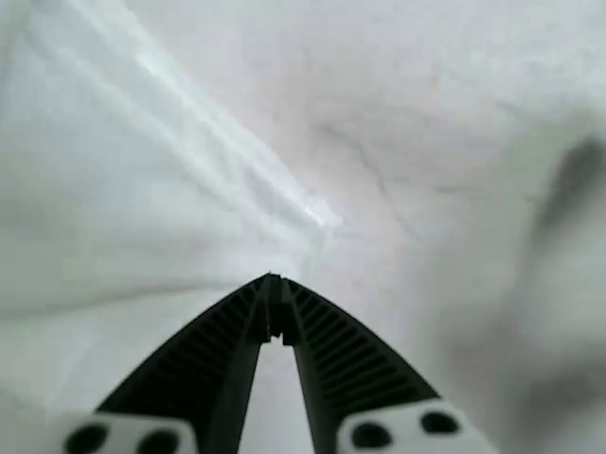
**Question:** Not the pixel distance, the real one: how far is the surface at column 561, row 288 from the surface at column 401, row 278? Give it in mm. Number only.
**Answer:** 76

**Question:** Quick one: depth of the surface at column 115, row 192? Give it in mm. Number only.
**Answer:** 189

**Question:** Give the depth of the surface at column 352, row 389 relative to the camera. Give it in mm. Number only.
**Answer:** 88

